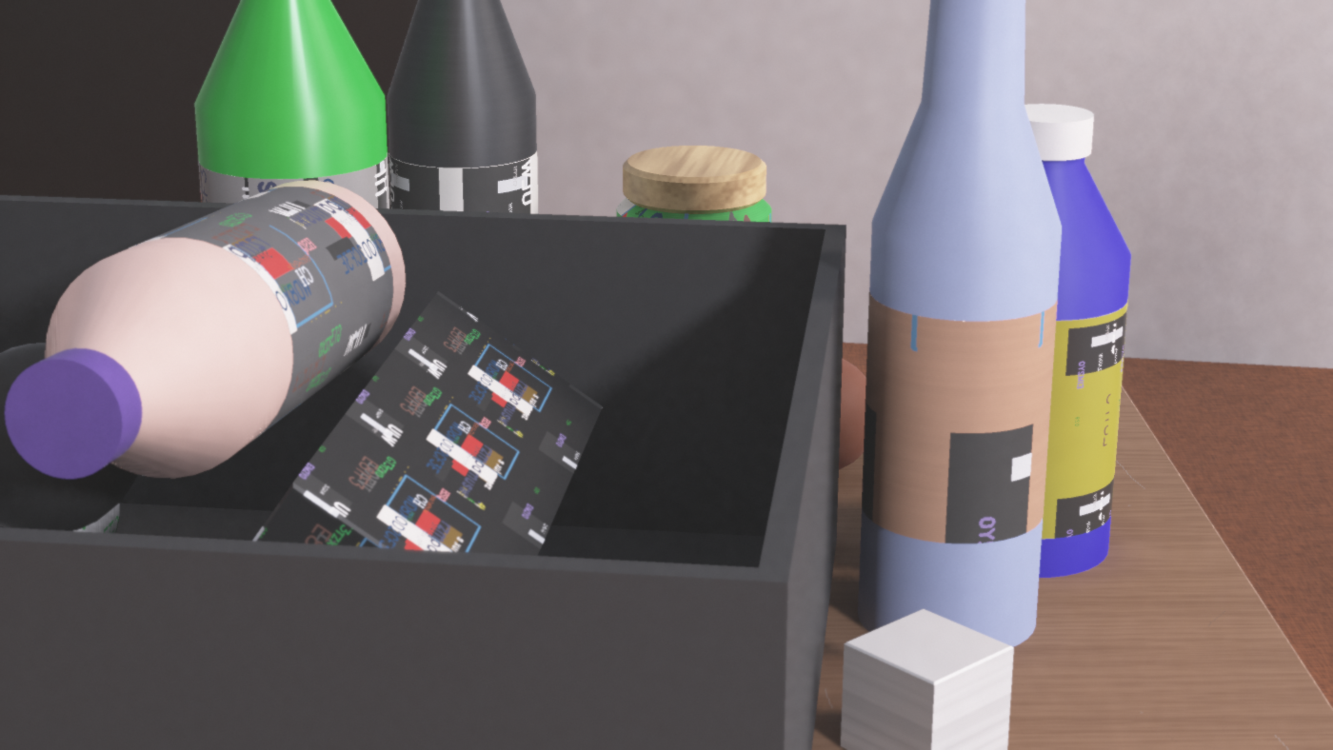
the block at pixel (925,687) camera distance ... 61.4 cm.
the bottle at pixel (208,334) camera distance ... 56.3 cm.
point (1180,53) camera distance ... 354.0 cm.
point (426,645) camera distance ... 48.9 cm.
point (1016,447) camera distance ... 68.5 cm.
